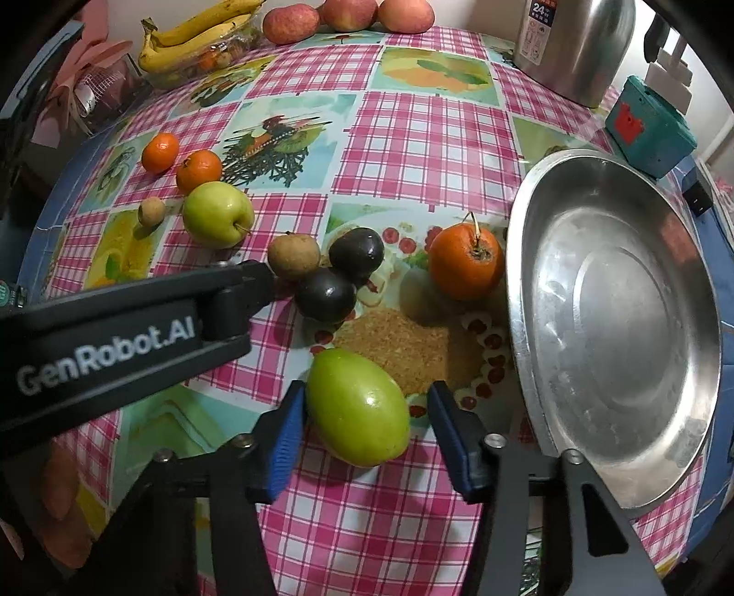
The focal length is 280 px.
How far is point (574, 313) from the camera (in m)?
0.13
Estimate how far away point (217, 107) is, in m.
0.20
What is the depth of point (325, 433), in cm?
10.0
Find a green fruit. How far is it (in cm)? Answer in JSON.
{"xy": [358, 408], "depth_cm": 9.8}
